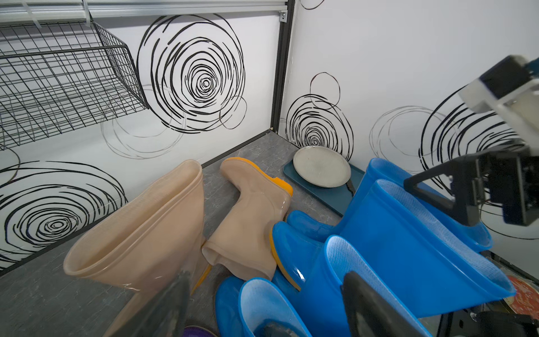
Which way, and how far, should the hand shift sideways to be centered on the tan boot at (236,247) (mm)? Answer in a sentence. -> To line the gripper up with the tan boot at (236,247), it needs to move 62 mm to the left.
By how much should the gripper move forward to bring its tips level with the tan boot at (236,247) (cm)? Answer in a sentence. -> Looking down the gripper's axis, the fingertips are behind the tan boot at (236,247) by 21.3 cm.
